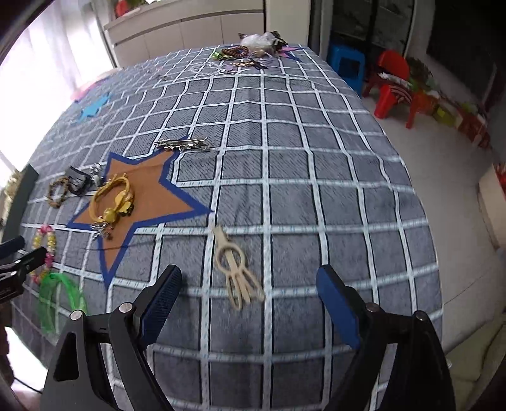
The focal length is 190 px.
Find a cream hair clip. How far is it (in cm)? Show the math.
Position in the image: (237, 271)
Endpoints: (218, 225), (250, 304)
Apparent size = sqrt((250 - 218)**2 + (304 - 225)**2) = 85 px
Real size ~ 5.7 cm
Distance = focal length * real size / apparent size = 190 * 5.7 / 85 = 12.7 cm
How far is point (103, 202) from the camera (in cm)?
15.3
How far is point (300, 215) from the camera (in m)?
0.14
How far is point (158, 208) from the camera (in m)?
0.15
